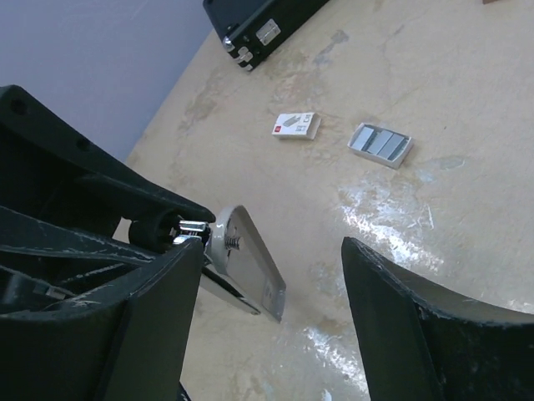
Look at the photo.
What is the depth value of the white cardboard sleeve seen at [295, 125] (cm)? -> 38.5
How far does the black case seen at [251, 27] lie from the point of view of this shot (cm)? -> 46.5
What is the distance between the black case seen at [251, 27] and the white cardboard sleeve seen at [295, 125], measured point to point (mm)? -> 189
